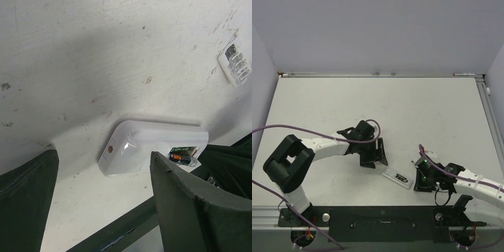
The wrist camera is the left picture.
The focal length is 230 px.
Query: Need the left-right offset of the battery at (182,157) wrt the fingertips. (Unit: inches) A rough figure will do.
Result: 3 in right.
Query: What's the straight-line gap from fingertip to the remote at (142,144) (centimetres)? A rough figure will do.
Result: I'd put it at 4 cm.
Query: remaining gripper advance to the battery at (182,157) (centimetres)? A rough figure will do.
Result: Estimated 4 cm.
